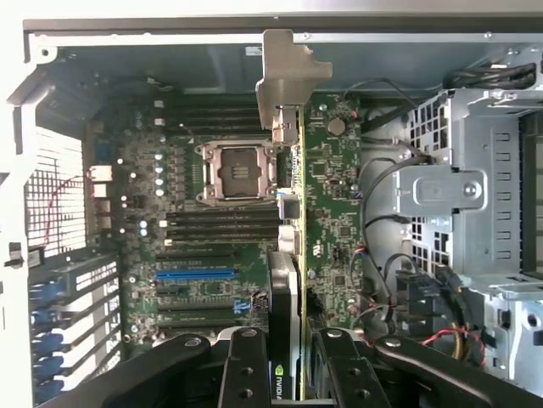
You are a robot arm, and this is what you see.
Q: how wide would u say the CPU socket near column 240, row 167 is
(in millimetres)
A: To grasp the CPU socket near column 240, row 167, the gripper must open about 83 mm.
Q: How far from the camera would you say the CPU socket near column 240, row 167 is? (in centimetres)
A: From the lens, the CPU socket near column 240, row 167 is about 38.8 cm away.
